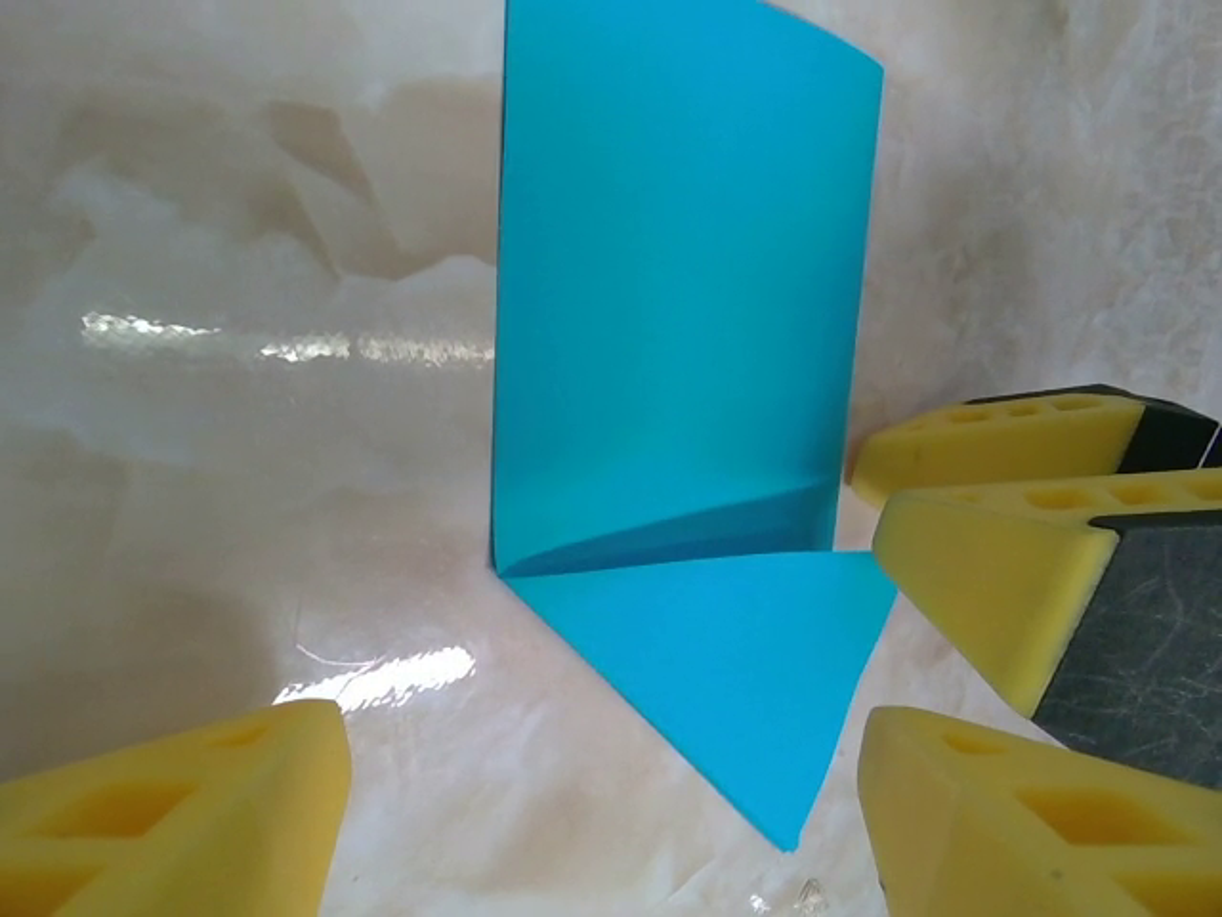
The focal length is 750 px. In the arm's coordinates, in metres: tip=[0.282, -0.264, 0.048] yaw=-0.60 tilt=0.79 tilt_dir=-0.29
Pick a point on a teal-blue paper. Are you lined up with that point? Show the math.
Teal-blue paper: at (690, 163)
Where the gripper would land, going straight down: (455, 646)
Error right in the image: about 0.050 m
Error up in the image: about 0.075 m
Image right, in the arm's axes = (cos(yaw), sin(yaw)) = (cos(-0.60), sin(-0.60)) = (0.825, -0.565)
Image up, in the arm's axes = (-sin(yaw), cos(yaw)) = (0.565, 0.825)
Move = error right * image right + error up * image up = 0.050 * (0.825, -0.565) + 0.075 * (0.565, 0.825) = (0.084, 0.034) m
New position = tip + move = (0.282, -0.264) + (0.084, 0.034) = (0.366, -0.230) m
Length of the move = sqrt(0.084^2 + 0.034^2) = 0.091 m
Lined up (within 0.02 m)? 0.091 >= 0.02, so no
